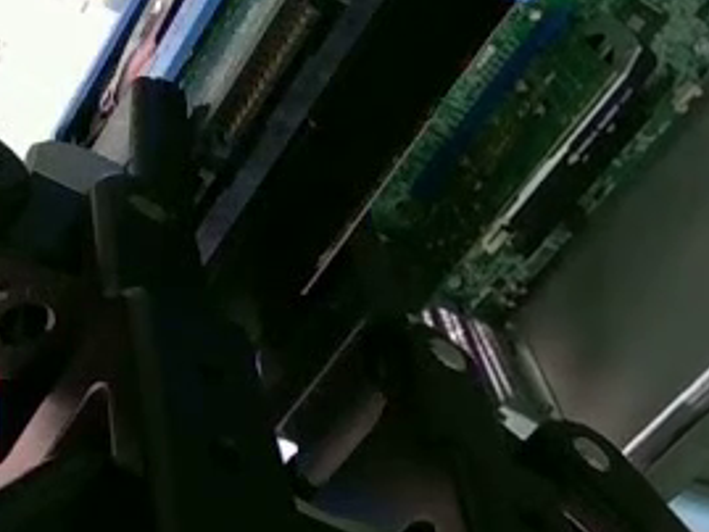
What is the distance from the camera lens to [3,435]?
0.349 ft

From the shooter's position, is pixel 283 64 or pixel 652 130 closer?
pixel 283 64

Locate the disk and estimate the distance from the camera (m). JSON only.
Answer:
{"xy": [372, 30], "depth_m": 0.127}

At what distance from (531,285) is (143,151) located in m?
0.44

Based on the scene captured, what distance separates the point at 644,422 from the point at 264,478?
34.7 cm

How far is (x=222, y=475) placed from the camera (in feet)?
0.27

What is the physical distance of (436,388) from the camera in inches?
4.68

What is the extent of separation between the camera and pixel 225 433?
86mm

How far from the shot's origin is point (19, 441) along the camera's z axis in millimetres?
105

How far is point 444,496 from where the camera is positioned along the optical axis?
104 mm

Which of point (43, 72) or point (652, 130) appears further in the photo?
point (652, 130)

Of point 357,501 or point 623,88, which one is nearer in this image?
point 357,501

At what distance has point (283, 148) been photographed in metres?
0.13

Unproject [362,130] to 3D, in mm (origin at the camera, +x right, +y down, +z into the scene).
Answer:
(1, -17, 133)

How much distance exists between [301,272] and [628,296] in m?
0.36

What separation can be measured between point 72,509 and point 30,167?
0.178 ft

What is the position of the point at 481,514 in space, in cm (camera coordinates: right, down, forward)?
(1.1, 2.3, 9.9)

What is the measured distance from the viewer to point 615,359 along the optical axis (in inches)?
18.11
